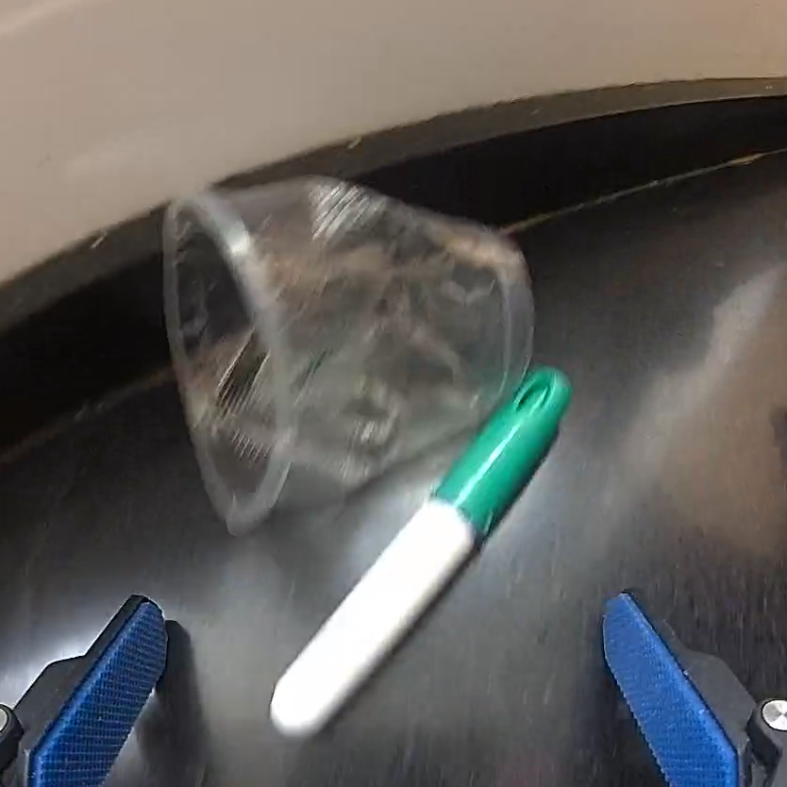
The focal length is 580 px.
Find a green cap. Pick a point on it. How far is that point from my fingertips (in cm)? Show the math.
Where the fingertips would meet: pixel (378, 592), depth ≈ 13.1 cm
Green cap: pixel (494, 469), depth ≈ 12.4 cm
Forward = object depth − fingertip depth = 12.4 − 13.1 = -0.7 cm
Right of the fingertips ≈ 2.5 cm
Down from the fingertips ≈ -2.9 cm
Straight-line distance = √(forward² + right² + down²) = √((-0.7)² + 2.5² + (-2.9)²) = 3.9 cm
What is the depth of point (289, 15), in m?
0.103
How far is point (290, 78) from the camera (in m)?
0.117
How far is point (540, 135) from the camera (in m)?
0.154
